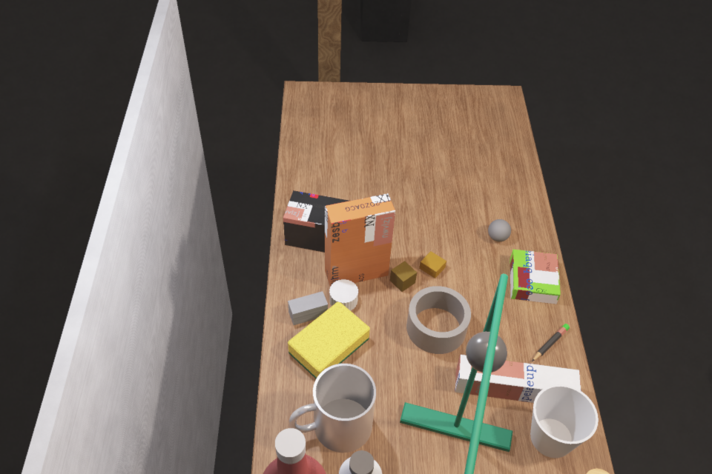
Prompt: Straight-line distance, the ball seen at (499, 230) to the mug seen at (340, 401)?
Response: 1.4 ft

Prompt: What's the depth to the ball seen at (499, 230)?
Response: 4.1 ft

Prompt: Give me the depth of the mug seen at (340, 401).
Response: 3.5 ft

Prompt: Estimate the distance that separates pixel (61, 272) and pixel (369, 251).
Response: 5.0 ft

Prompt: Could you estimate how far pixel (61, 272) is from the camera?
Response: 7.7 ft

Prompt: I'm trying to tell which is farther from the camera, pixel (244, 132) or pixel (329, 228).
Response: Pixel (244, 132)

